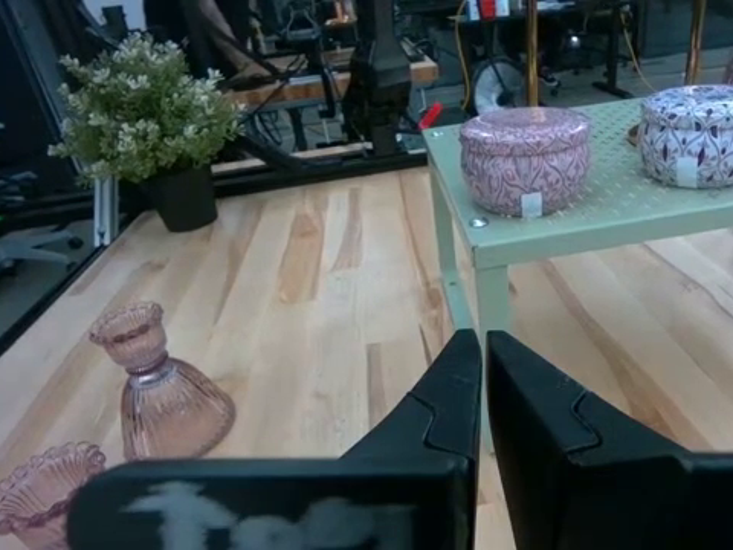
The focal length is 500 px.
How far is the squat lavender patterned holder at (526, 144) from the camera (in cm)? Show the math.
Actual span ≈ 5.8 cm
Opposite edges: (461, 161), (588, 161)
Span in the image = 588 − 461 = 127 px
Depth = focal length × actual span / span in the image = 500 × 5.8 / 127 = 22.8 cm
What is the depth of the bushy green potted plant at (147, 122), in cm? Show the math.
Actual span ≈ 15.5 cm
Opposite edges: (116, 179), (184, 57)
Span in the image = √((184 − 116)² + (179 − 57)²) = 140 px
Depth = focal length × actual span / span in the image = 500 × 15.5 / 140 = 55.4 cm
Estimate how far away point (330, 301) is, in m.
0.447
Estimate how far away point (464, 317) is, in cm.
40.2
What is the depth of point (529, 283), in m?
0.434
